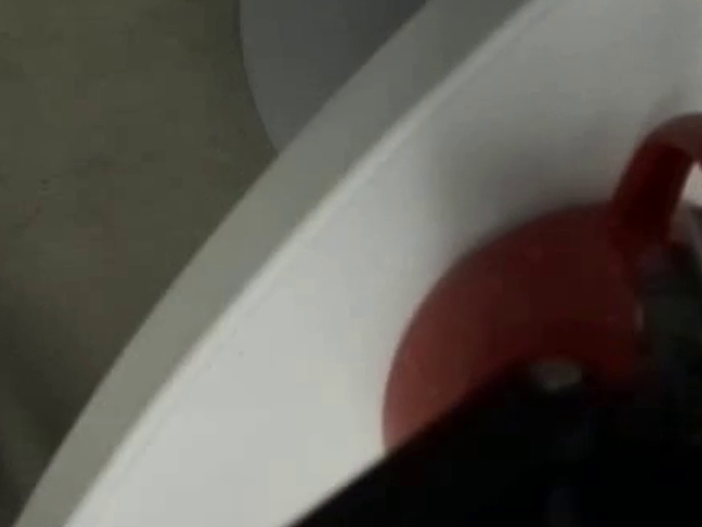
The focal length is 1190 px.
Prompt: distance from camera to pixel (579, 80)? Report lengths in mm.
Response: Around 188 mm.

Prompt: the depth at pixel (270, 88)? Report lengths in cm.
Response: Roughly 98.3 cm from the viewpoint.

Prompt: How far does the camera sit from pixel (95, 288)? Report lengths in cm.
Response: Roughly 111.0 cm.

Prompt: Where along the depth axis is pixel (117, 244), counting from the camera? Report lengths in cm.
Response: About 108.6 cm.

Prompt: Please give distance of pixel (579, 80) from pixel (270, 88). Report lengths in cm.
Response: About 80.9 cm apart.

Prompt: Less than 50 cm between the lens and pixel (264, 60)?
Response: nope

